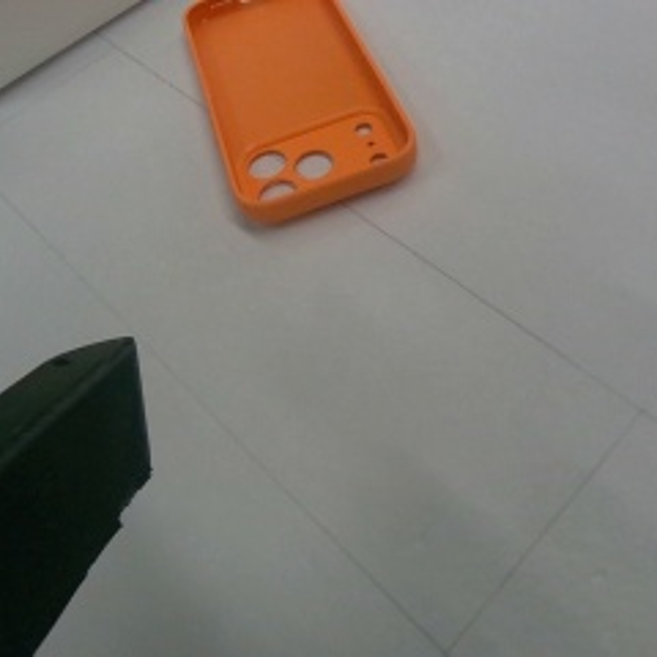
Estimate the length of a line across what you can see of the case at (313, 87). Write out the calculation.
True span ≈ 7.7 cm
Endpoints: (212, 120), (376, 68)
Span in the image = √((376 - 212)² + (120 - 68)²) = 172 px
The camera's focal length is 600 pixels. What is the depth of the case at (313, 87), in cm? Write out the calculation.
Depth = focal length × true span / span in the image = 600 × 7.7 / 172 = 26.9 cm
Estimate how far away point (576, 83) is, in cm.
25.4
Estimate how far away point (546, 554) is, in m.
0.17
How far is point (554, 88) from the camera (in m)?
0.25
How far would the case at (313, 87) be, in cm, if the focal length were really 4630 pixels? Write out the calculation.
Depth = focal length × true span / span in the image = 4630 × 7.7 / 172 = 207.3 cm
